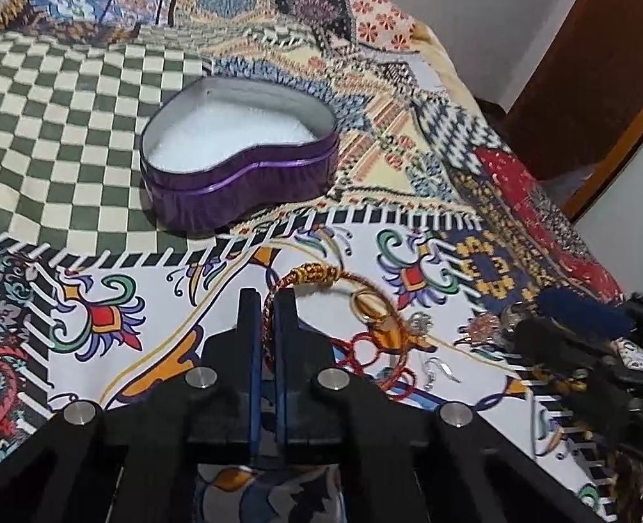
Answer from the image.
Input: Please identify which of the spot at (162, 335) and the spot at (420, 123) is nearest the camera.
A. the spot at (162, 335)
B. the spot at (420, 123)
Output: A
Input: What's the distance from my viewpoint to the spot at (516, 123)?
A. 3.630 meters
B. 1.928 meters
Output: B
Input: The spot at (195, 147) from the spot at (420, 123), distance?
A. 0.104 meters
B. 0.201 meters
C. 0.387 meters
Output: B
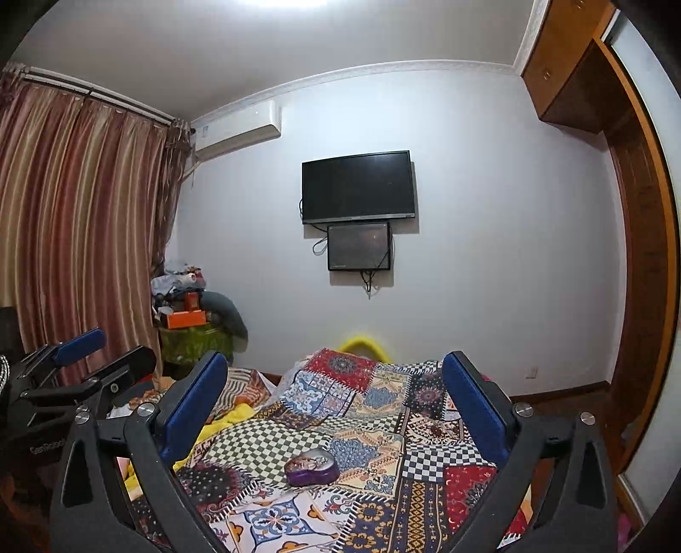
Input: Please identify which of the spot at (396, 178) and the spot at (323, 481) is nearest the camera.
A. the spot at (323, 481)
B. the spot at (396, 178)
Output: A
Input: What's the distance from my viewpoint to the spot at (134, 224)?
A. 1.614 meters
B. 2.734 meters
Output: A
Input: The spot at (396, 178) from the spot at (134, 224), distance?
A. 1.962 meters
B. 1.242 meters
C. 0.498 meters
D. 0.786 meters
Output: A
